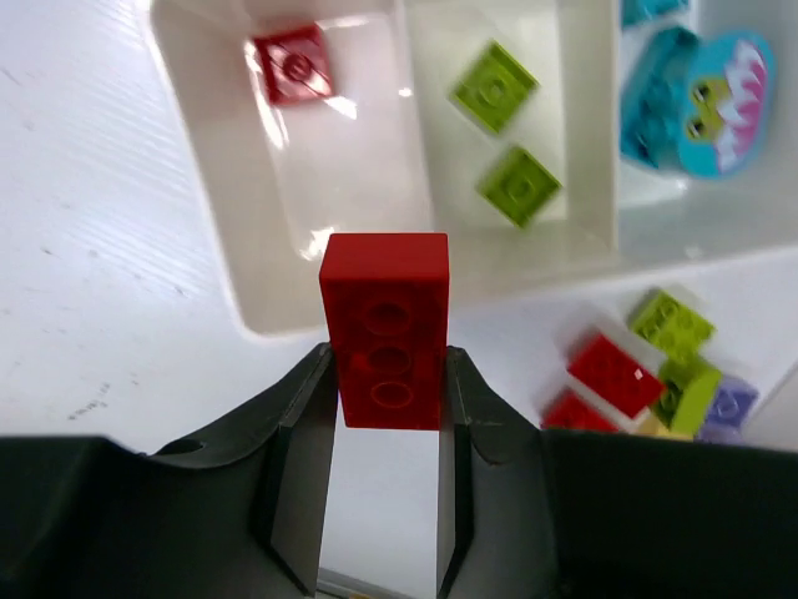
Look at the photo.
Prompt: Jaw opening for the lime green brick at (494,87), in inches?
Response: around 1.2 inches

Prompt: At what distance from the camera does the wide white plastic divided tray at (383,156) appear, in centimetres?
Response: around 27.0 centimetres

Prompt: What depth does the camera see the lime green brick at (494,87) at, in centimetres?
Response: around 24.0 centimetres

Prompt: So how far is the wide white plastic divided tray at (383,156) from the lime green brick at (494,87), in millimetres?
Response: around 68 millimetres

